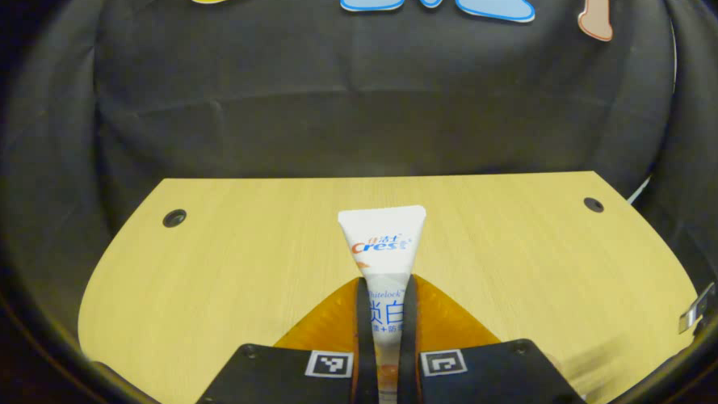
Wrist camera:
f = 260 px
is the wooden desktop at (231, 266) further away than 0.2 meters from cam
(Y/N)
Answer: Y.
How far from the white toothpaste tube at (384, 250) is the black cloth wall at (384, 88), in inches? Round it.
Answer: ~18 inches.
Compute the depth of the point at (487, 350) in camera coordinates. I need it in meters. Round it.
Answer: ~0.07 meters.
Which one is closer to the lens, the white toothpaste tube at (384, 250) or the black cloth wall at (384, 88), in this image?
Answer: The white toothpaste tube.
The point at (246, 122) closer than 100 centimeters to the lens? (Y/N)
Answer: Y.
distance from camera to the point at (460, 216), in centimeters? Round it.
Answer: ~45 centimeters.
